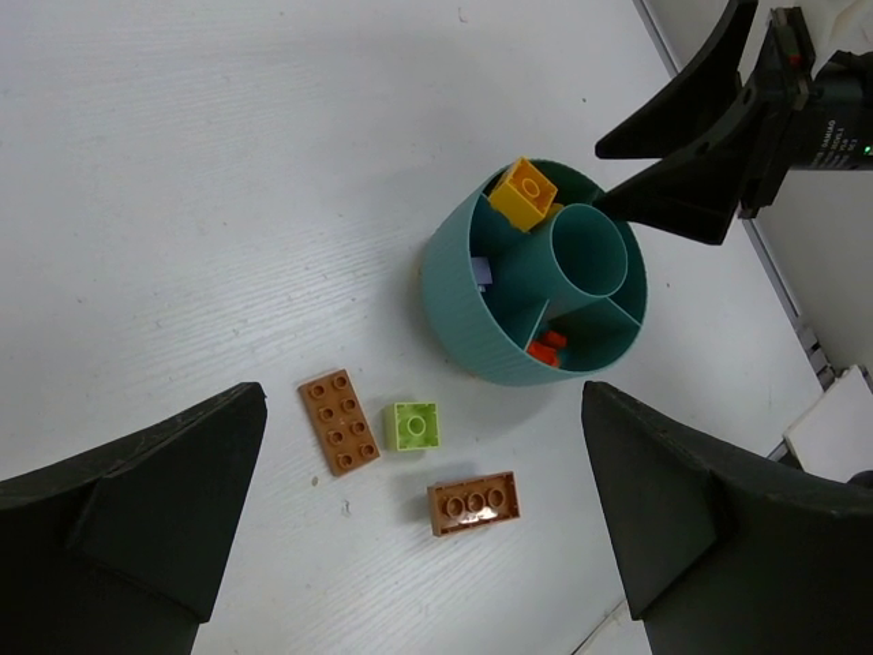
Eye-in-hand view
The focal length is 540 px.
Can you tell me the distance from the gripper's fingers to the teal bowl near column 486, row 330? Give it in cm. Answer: 18.2 centimeters
